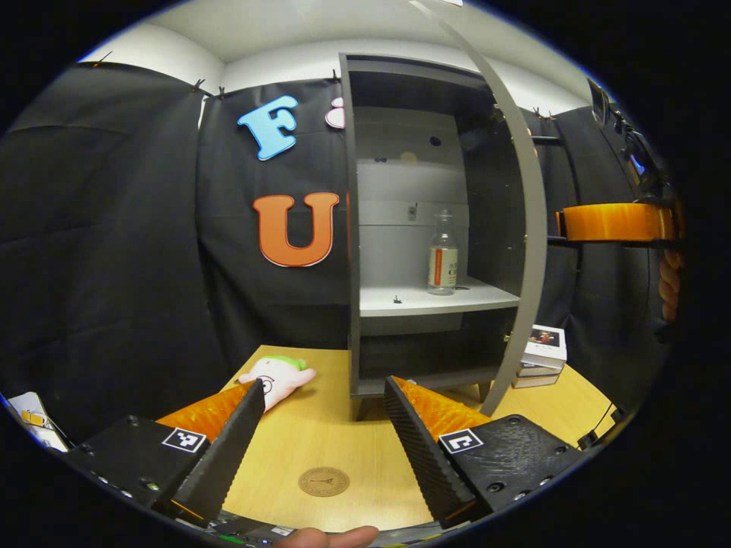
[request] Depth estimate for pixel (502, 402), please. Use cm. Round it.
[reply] 48 centimeters, roughly.
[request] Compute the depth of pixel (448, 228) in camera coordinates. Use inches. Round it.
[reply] About 20 inches.
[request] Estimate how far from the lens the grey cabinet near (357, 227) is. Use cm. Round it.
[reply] It's about 38 centimeters away.
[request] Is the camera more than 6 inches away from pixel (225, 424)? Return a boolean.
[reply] false
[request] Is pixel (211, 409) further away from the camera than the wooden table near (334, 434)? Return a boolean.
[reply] false
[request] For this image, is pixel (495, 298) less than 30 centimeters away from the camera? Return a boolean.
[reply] false
